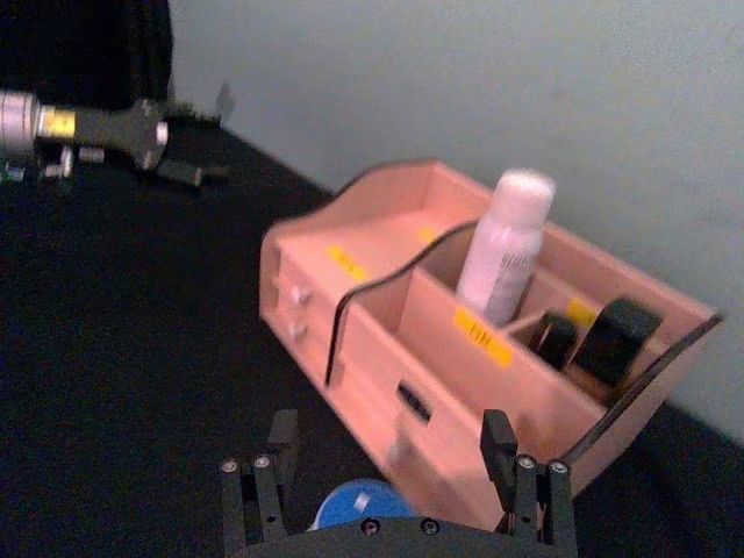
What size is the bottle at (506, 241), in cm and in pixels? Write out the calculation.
Physical size ≈ 9.9 cm
Endpoints: (480, 311), (534, 171)
Size in pixels = √((534 - 480)² + (311 - 171)²) = 150 px
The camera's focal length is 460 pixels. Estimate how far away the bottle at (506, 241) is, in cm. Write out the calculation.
Depth = focal length · physical size / size in pixels = 460 · 9.9 / 150 = 30.4 cm
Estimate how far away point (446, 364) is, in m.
0.34
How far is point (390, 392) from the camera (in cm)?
30.2
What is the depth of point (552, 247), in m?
0.37
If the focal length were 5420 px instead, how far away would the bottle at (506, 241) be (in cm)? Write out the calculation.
Depth = focal length · physical size / size in pixels = 5420 · 9.9 / 150 = 357.7 cm
